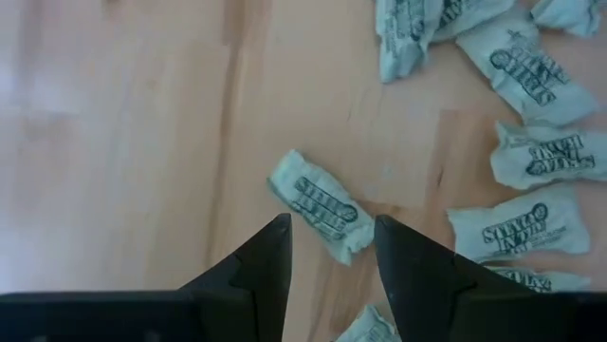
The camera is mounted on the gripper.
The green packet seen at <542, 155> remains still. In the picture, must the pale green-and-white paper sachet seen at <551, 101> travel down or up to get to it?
Down.
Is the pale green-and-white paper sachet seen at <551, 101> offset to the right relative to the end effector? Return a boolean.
True
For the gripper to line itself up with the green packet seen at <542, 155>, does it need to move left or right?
Right.
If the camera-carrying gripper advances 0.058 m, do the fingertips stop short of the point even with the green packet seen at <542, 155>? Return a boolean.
False
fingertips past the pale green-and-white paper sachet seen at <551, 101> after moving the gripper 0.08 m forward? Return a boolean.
True
